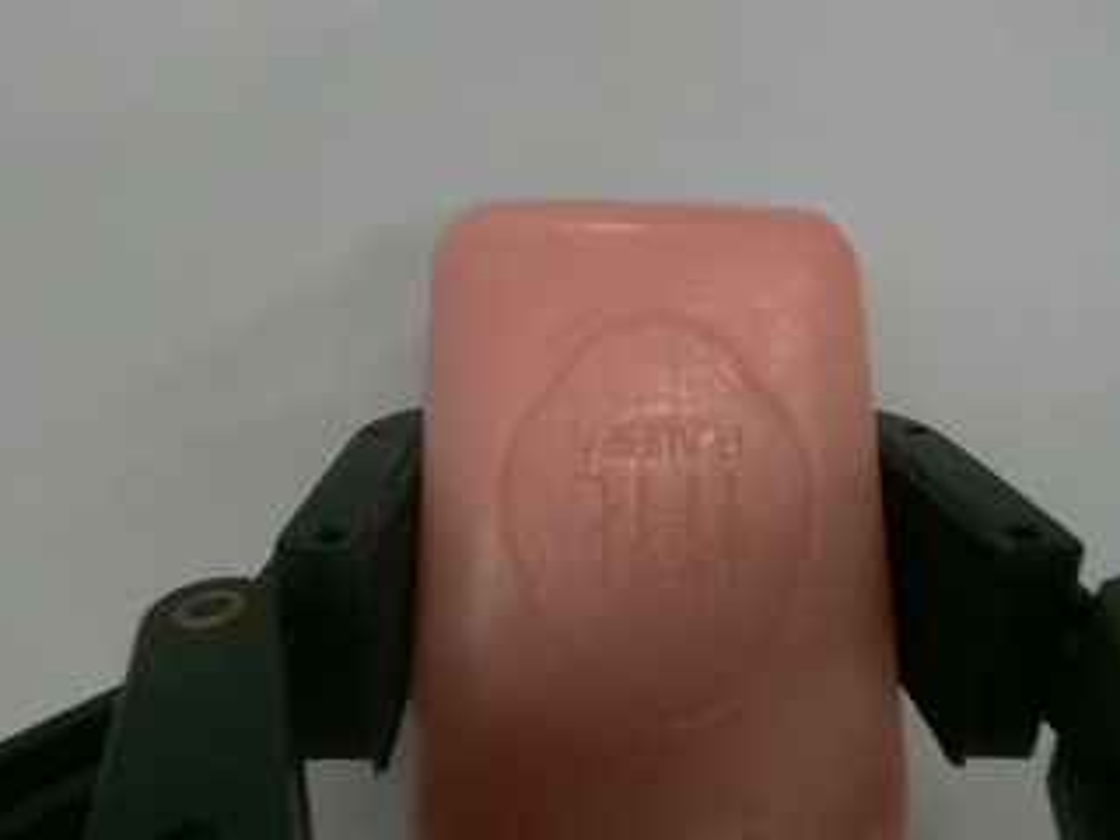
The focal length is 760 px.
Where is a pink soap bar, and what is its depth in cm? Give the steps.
Location: (659, 691)
Edge pixels: (425, 521), (880, 521)
Size in pixels = 880 - 425 = 455 px
Real size ~ 4.8 cm
Depth = focal length * real size / size in pixels = 760 * 4.8 / 455 = 8.0 cm
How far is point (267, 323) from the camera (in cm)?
11.6
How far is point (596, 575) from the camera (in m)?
0.077
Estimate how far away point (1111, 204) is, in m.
0.127
